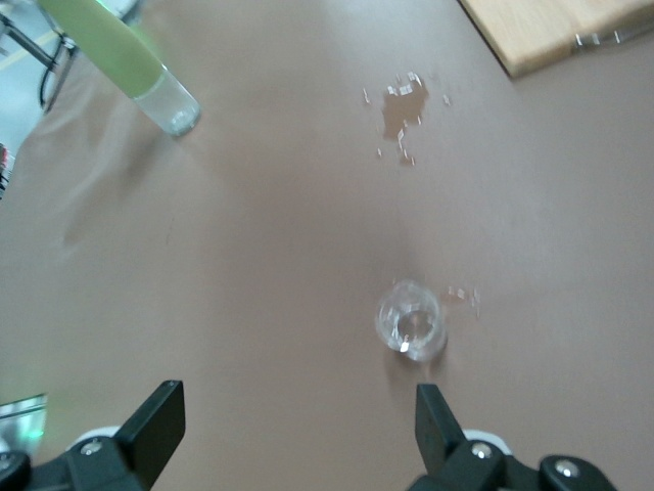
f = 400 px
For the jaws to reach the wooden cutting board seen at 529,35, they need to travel 227 mm right, 254 mm up and 283 mm forward.
